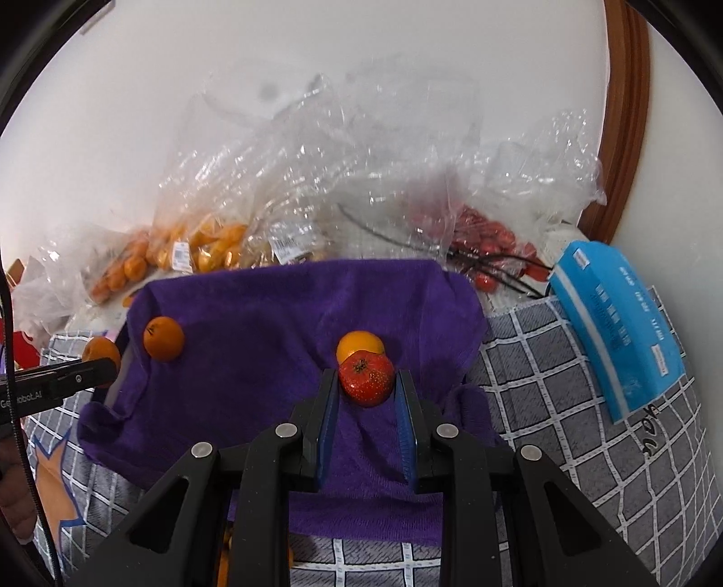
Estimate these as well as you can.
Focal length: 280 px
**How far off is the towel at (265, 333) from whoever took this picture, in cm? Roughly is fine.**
Roughly 23 centimeters.

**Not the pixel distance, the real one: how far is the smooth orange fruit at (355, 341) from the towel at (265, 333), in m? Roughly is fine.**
Roughly 0.09 meters.

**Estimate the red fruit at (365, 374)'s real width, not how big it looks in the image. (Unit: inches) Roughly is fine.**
Roughly 1 inch.

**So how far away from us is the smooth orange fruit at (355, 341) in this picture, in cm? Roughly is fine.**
Roughly 19 centimeters.

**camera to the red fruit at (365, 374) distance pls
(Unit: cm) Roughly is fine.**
Roughly 11 centimeters.

